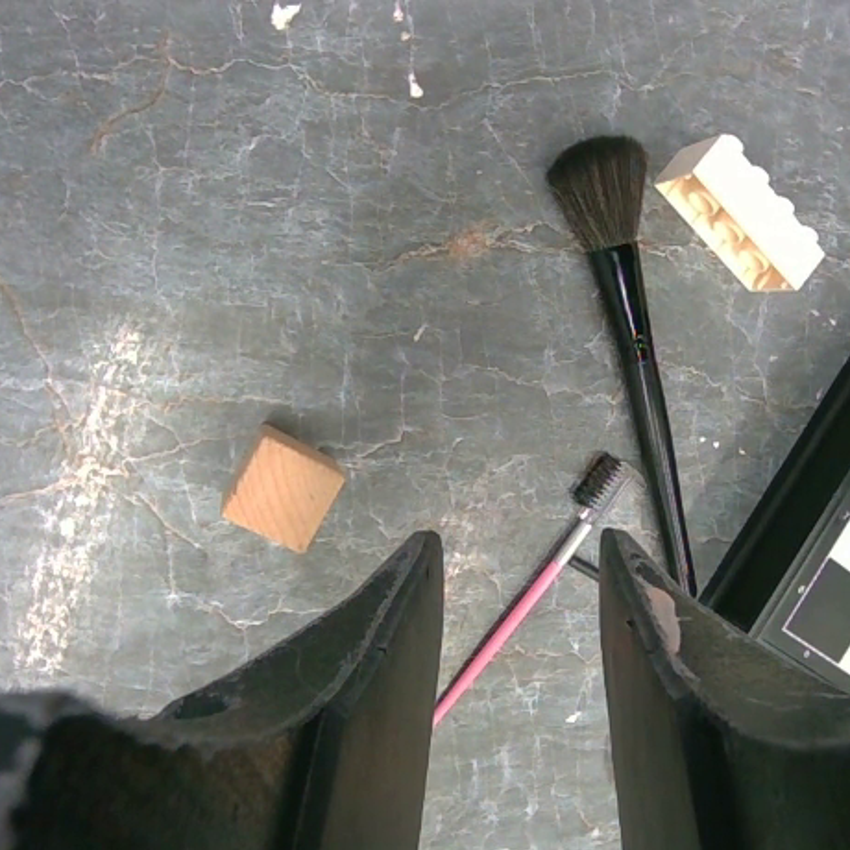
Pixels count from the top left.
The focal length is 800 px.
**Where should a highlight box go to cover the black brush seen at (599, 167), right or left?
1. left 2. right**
2

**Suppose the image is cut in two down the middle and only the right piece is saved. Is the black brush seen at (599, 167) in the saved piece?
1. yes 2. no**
1

